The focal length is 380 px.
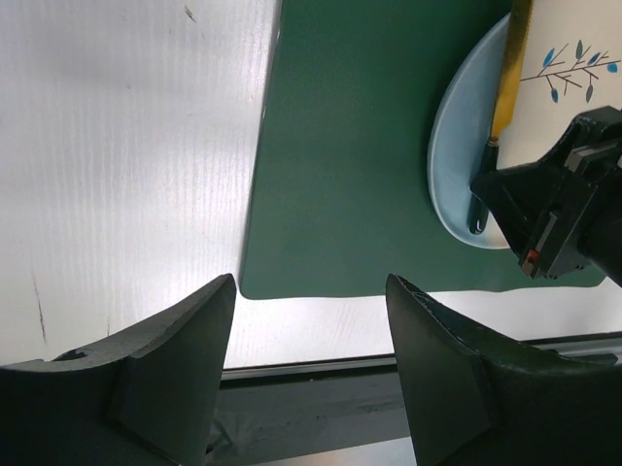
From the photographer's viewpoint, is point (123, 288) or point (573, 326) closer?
point (123, 288)

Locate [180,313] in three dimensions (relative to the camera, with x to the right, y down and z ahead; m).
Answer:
(-0.036, 0.020, 0.102)

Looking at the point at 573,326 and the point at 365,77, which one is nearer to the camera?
the point at 365,77

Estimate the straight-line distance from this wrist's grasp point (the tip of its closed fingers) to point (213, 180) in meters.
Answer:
0.127

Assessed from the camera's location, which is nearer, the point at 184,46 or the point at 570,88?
the point at 184,46

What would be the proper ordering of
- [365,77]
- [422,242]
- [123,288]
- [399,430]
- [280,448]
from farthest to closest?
[399,430], [280,448], [422,242], [123,288], [365,77]

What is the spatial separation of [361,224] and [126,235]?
16.7 centimetres

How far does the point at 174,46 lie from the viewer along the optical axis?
0.200 meters

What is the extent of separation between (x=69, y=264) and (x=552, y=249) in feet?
0.953

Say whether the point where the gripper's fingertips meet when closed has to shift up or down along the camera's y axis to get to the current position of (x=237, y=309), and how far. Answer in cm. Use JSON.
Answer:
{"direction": "down", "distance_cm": 3.9}

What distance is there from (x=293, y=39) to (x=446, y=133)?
125 millimetres

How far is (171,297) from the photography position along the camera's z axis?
28.1 cm

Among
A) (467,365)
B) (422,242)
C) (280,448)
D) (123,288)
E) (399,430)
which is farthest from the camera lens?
(399,430)

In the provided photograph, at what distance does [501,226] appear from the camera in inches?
9.83

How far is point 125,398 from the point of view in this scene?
0.211ft

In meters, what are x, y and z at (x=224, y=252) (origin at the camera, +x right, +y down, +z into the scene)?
(-0.064, 0.010, 0.276)

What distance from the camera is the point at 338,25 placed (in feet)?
0.717

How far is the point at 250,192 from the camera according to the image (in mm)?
258

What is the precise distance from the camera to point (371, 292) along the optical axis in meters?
0.342

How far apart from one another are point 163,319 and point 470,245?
31.2 cm

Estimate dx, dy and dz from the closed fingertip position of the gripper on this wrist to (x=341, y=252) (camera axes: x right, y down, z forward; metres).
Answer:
(0.024, -0.006, 0.158)

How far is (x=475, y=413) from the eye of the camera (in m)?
0.067

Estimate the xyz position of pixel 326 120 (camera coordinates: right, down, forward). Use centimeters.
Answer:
(0.8, -7.7, 24.6)

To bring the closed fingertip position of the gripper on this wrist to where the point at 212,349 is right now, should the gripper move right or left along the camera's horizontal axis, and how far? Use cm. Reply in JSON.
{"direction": "left", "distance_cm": 2.9}

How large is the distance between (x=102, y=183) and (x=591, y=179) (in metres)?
0.259

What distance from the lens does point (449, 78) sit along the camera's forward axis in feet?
0.845

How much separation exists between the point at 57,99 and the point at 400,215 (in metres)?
0.237
